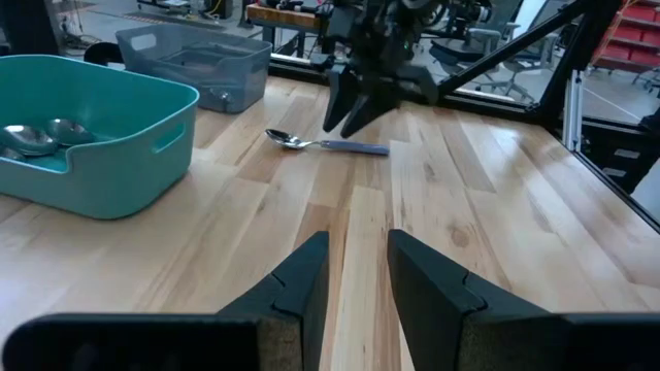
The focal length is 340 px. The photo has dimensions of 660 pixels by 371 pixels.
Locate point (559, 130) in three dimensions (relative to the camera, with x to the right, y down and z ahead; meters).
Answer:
(0.434, -0.111, 0.632)

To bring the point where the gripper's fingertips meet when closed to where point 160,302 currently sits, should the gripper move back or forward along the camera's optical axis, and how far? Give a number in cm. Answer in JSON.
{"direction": "forward", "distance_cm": 11.1}

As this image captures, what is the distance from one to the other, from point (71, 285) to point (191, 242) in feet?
0.26

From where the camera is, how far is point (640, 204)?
435 millimetres

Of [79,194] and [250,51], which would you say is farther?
[250,51]

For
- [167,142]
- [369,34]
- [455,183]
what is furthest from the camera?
[455,183]

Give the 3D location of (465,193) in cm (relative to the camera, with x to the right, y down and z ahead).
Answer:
(16.0, 0.6, 39.9)

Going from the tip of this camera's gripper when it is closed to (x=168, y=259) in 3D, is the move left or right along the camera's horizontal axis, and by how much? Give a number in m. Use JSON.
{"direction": "left", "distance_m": 0.134}

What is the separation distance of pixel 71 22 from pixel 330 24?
4417 mm

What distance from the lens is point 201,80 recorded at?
46.3 cm

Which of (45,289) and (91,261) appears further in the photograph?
(91,261)

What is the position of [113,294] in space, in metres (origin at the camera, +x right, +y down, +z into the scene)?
(-0.145, 0.070, 0.220)

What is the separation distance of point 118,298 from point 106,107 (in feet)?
0.77

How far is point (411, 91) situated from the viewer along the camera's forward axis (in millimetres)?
391

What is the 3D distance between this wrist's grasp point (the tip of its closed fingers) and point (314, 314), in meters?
0.05

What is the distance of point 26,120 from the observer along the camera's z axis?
349mm

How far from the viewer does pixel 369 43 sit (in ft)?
1.24

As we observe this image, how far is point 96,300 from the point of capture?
0.21 meters

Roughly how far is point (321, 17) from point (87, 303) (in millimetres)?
1572

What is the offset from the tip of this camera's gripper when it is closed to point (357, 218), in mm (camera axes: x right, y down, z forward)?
(14, 11, 216)

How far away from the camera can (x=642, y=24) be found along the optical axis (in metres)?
4.11

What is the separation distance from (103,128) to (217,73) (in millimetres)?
159

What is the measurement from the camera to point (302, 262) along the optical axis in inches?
3.11

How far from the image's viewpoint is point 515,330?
46 millimetres

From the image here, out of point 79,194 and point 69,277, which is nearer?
point 69,277

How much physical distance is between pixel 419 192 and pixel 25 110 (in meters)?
0.43

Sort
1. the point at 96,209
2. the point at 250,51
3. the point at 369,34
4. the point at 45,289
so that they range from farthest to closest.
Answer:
the point at 250,51 > the point at 369,34 > the point at 96,209 > the point at 45,289
